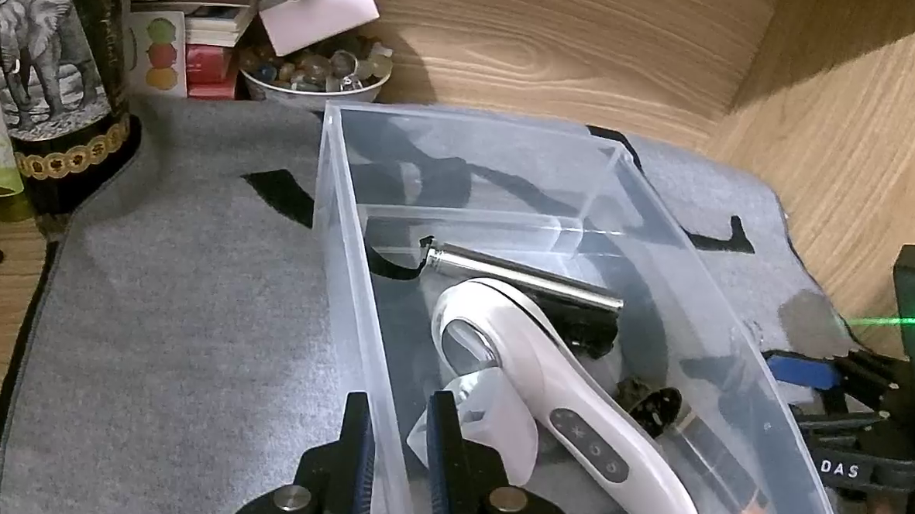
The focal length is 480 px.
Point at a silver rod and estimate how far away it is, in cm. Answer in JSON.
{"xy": [453, 260], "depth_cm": 23.1}
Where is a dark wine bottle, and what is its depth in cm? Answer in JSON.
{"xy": [57, 54], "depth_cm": 14.3}
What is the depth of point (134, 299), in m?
0.196
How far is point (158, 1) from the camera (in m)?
0.199
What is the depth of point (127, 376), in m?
0.173
